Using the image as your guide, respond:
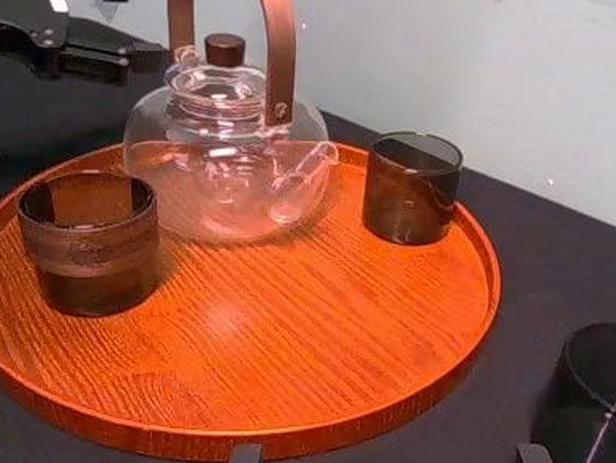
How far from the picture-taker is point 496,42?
528 mm

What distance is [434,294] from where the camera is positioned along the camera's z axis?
39.6 centimetres

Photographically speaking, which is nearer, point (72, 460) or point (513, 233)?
point (72, 460)

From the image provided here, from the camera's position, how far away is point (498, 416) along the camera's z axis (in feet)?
1.027

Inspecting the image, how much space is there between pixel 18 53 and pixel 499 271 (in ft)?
1.116

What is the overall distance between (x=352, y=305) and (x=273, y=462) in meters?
0.124

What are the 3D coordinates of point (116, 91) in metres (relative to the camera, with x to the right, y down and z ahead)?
(-0.193, -0.141, 0.666)

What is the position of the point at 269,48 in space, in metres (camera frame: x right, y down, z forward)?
(-0.021, -0.104, 0.369)

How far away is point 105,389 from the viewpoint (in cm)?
31.2

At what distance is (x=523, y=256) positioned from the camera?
17.66 inches

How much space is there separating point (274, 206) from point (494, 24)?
26.6 cm

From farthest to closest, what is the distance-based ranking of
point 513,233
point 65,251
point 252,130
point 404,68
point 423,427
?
1. point 404,68
2. point 513,233
3. point 252,130
4. point 65,251
5. point 423,427

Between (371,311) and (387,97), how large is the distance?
310 mm

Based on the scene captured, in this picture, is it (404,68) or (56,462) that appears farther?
(404,68)

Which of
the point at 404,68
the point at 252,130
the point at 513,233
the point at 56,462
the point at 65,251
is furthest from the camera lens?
the point at 404,68

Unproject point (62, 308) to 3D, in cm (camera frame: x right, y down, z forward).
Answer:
(-13.5, 4.3, 35.5)

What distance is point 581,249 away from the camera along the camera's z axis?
462 millimetres

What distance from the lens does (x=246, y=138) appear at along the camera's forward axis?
39.8 cm

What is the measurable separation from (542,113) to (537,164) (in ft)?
0.147

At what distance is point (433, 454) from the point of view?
0.290m

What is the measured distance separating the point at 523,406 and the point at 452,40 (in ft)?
1.162

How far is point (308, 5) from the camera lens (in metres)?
0.651

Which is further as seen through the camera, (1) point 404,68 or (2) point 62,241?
(1) point 404,68
